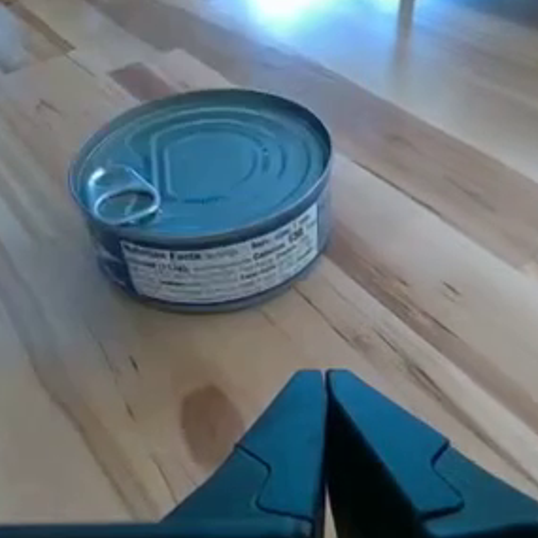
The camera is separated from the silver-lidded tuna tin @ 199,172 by 0.196 m.
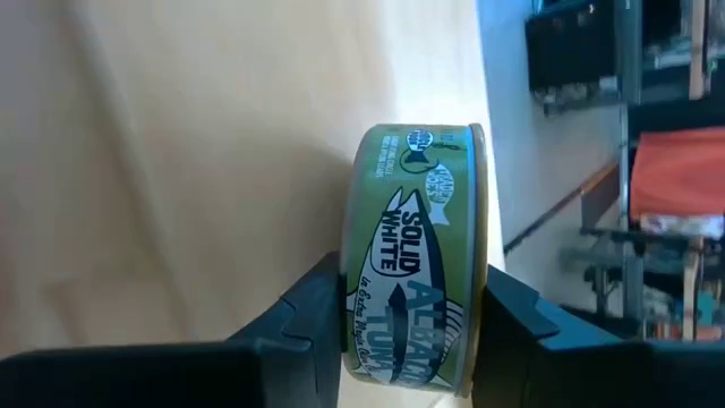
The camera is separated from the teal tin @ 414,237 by 0.081 m.
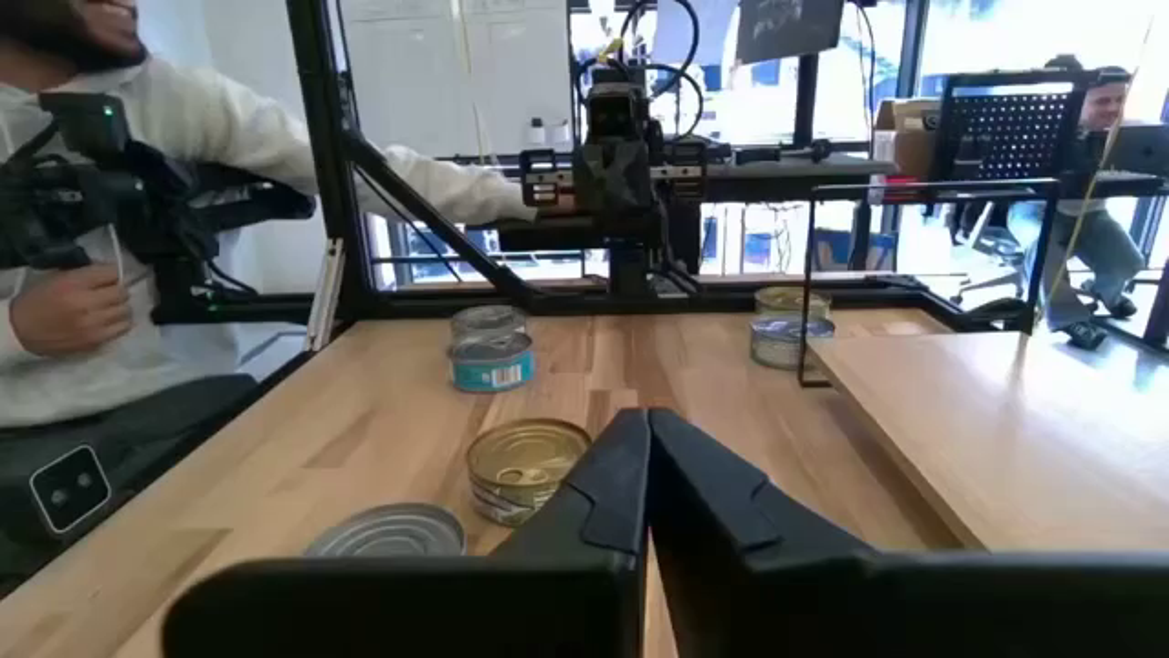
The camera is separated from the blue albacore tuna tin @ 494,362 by 0.552 m.
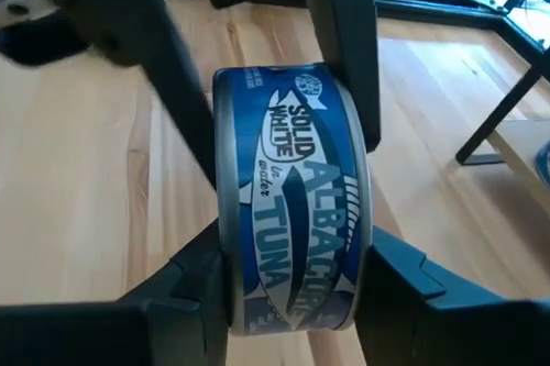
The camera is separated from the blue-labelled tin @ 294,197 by 0.078 m.
